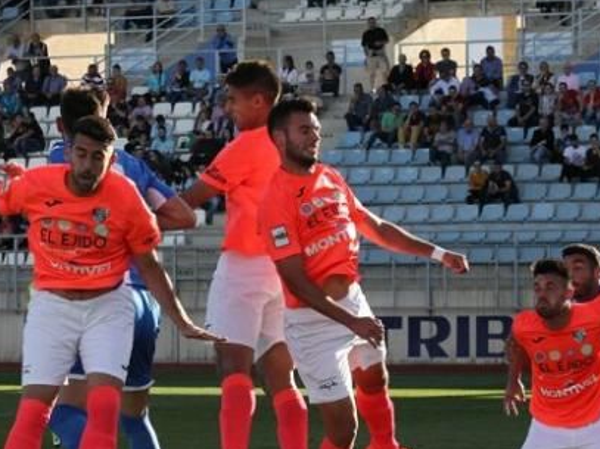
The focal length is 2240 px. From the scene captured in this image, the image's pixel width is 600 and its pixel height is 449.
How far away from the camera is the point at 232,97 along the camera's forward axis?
38.0ft

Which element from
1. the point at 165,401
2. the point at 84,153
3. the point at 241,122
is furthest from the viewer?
the point at 165,401

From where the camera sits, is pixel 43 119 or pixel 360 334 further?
pixel 43 119

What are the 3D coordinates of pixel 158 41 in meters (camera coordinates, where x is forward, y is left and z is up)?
(44.10, 2.78, 3.59)

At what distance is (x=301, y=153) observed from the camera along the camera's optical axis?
1071 cm

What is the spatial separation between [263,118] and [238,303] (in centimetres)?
98

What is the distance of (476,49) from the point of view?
44.6 meters

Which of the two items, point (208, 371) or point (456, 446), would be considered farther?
point (208, 371)

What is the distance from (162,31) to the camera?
44.2 meters

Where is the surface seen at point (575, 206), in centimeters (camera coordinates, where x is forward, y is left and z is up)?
(3465, -424, 27)

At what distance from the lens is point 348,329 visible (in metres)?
10.8

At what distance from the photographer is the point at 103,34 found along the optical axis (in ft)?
152

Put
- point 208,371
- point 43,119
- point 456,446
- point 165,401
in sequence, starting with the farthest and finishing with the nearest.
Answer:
1. point 43,119
2. point 208,371
3. point 165,401
4. point 456,446

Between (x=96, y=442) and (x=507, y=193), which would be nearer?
(x=96, y=442)

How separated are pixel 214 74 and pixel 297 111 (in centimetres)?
3118

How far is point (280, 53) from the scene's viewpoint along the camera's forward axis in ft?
141

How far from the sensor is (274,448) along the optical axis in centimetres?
1877

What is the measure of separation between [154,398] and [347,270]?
616 inches

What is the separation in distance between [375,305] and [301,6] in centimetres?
1112

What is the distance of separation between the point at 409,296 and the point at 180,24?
1223 cm

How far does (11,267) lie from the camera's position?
1434 inches

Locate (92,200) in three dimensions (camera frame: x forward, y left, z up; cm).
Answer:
(1003, 93, 11)

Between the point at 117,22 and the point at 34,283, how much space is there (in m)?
35.7
